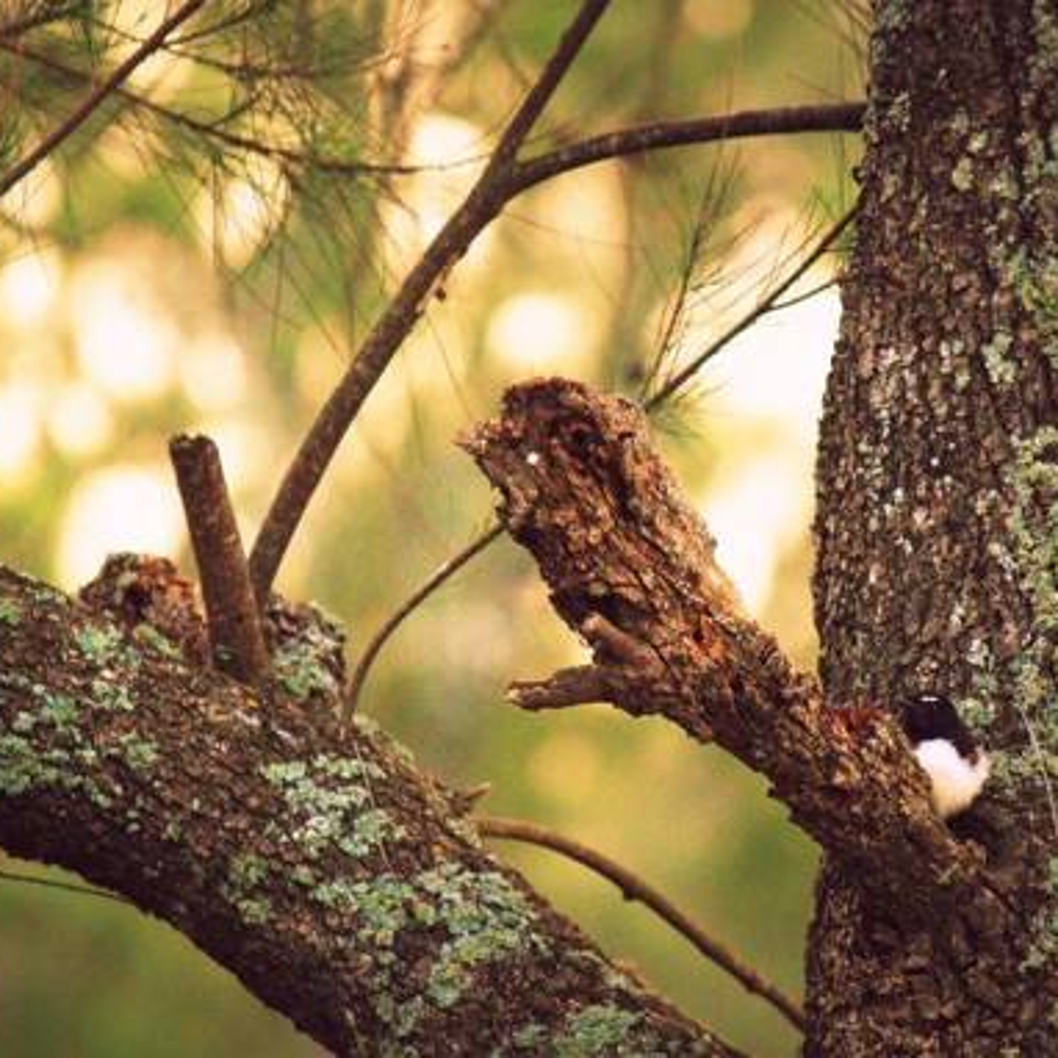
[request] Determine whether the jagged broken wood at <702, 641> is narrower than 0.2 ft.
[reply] no
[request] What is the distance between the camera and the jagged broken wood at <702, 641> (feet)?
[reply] 5
